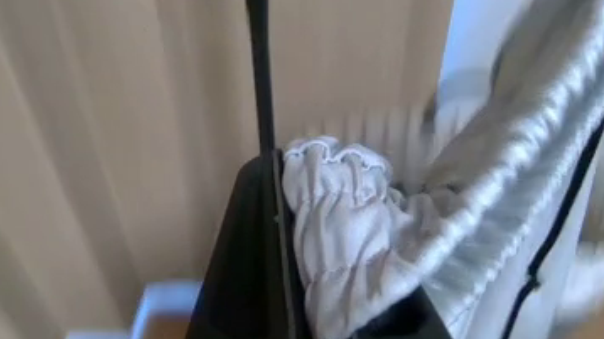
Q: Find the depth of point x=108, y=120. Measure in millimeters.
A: 845 millimeters.
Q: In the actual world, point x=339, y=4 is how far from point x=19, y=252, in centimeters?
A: 71.2 centimeters.
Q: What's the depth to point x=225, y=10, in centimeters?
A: 85.7 centimeters.
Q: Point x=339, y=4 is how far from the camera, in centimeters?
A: 103.3 centimeters.
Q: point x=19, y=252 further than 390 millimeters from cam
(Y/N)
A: Y.
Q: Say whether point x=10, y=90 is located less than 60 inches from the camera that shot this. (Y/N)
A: Y.
